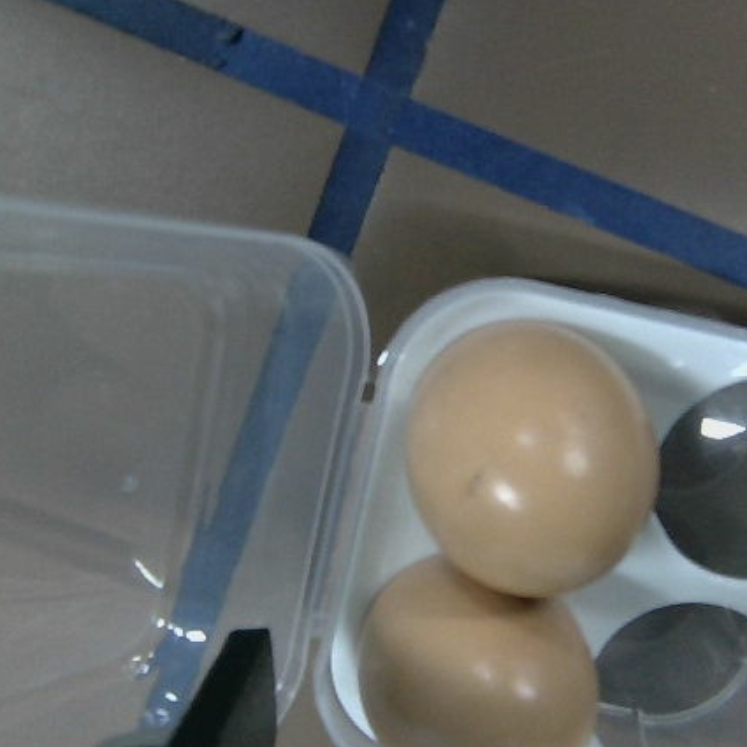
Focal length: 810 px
### Is it the brown egg at (529, 433) or the small white egg tray that's closer to the camera?
The brown egg, by the look of it.

### The small white egg tray at (679, 357) to the brown egg at (529, 433), how far, in inches?
Roughly 1.6 in in a straight line.

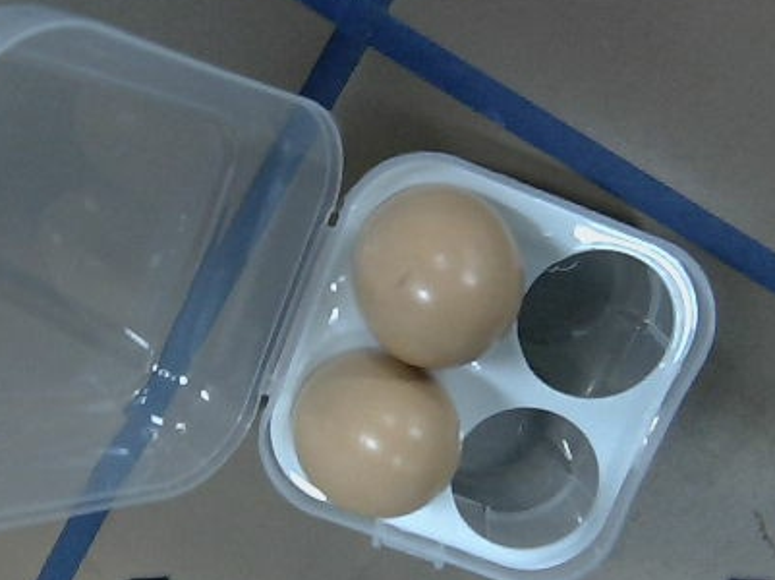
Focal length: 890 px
### The small white egg tray at (625, 426) to the brown egg at (375, 426), how far, in inches?
Roughly 2.9 in in a straight line.

